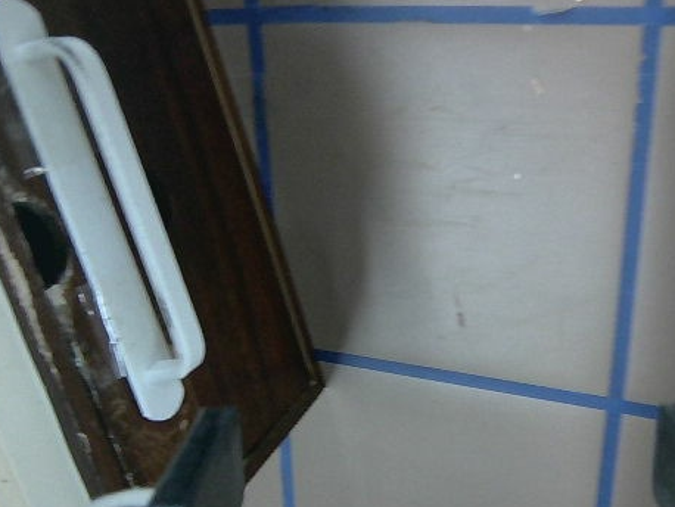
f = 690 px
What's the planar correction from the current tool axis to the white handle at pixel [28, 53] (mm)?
173 millimeters left, 94 millimeters up
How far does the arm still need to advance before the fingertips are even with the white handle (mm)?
156 millimeters
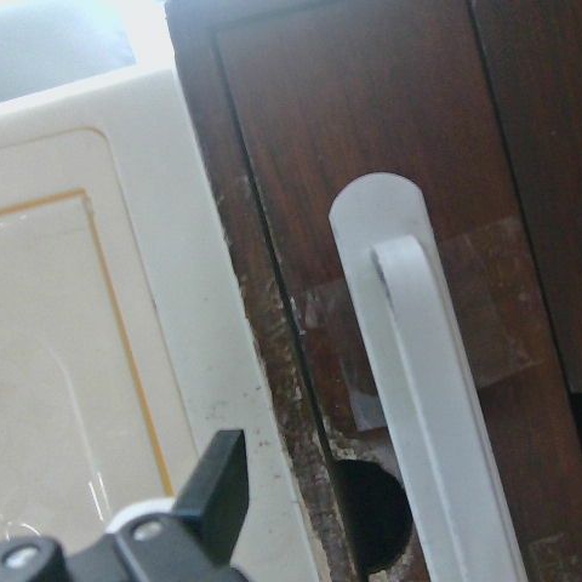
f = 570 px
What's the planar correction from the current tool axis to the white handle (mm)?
10 millimeters left, 55 millimeters up
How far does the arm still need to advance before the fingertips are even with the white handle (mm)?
32 millimeters
